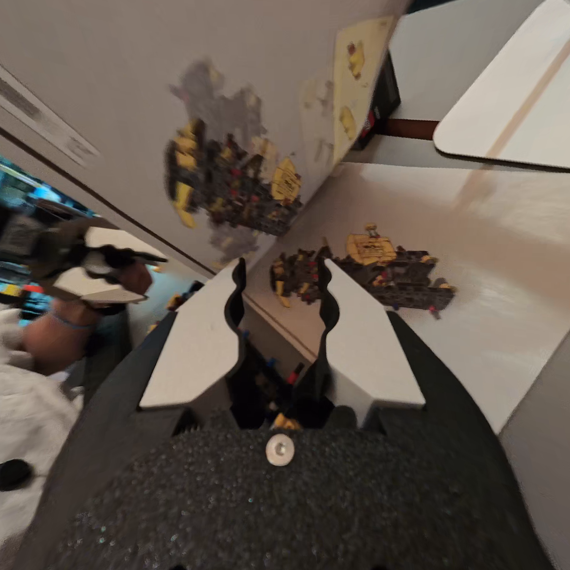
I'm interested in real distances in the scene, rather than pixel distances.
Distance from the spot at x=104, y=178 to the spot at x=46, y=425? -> Approximately 41.8 centimetres
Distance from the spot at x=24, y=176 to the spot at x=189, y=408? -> Approximately 731.0 centimetres
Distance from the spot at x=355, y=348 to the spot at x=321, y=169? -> Approximately 19.9 centimetres
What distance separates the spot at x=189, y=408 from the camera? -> Approximately 6.2 centimetres
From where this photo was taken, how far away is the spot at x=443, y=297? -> Approximately 15.8 centimetres
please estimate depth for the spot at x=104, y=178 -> Approximately 11.7 centimetres
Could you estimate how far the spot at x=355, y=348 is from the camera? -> Approximately 7.7 centimetres
